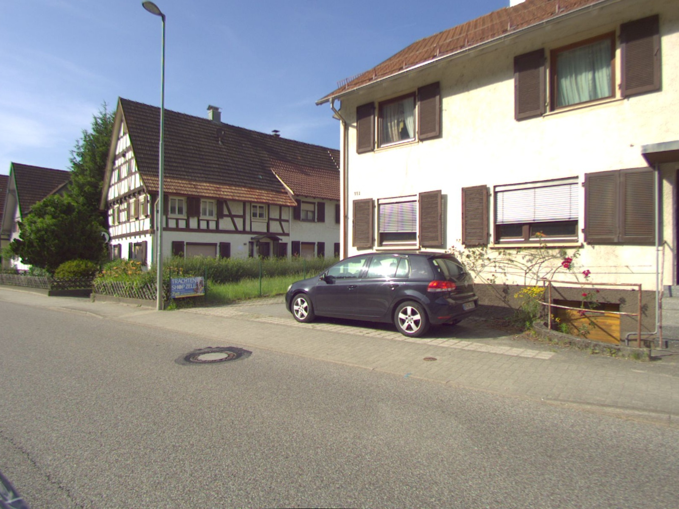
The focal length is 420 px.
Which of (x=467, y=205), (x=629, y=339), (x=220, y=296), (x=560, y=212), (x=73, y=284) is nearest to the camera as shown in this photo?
(x=629, y=339)

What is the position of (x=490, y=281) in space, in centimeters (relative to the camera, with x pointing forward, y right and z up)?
(925, 322, -57)

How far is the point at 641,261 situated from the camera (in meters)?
7.65

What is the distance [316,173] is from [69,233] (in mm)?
16663

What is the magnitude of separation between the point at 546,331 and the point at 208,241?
18.6 meters

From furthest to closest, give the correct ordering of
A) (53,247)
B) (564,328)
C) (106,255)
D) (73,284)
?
(106,255) > (53,247) > (73,284) > (564,328)

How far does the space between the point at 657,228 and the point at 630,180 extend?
35.6 inches

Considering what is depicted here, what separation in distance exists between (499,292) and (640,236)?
8.55ft

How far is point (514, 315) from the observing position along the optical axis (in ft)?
29.3

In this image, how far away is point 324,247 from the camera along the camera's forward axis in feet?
92.2

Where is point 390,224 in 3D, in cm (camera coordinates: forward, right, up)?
(1099, 129, 75)

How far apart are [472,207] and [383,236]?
8.44 feet

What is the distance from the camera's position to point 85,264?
19.5 meters

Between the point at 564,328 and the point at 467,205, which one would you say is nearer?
the point at 564,328

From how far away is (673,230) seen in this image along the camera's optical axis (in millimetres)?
7363

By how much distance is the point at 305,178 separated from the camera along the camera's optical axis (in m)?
29.5

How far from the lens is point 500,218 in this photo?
9.25 metres

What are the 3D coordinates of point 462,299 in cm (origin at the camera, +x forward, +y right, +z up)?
(750, 213, -76)

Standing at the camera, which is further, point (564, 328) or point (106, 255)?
point (106, 255)

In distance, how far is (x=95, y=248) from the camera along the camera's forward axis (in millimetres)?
20699

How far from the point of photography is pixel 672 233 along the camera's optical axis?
7386 mm

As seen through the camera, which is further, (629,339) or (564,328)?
(629,339)

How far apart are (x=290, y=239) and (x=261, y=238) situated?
215 cm
